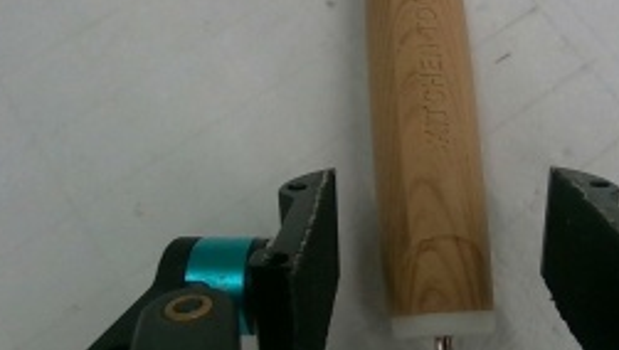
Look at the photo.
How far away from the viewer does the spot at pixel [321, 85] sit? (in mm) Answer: The camera is 131 millimeters from the spot at pixel [321, 85].
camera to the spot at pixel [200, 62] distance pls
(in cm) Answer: 13.6 centimeters, roughly.
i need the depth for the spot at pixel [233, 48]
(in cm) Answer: It's 13.6 centimeters away.
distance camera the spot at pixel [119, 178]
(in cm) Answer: Roughly 12.9 centimeters from the viewpoint.
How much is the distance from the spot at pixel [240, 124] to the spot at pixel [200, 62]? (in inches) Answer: Straight line: 0.8 inches.
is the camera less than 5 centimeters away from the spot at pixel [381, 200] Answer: No.
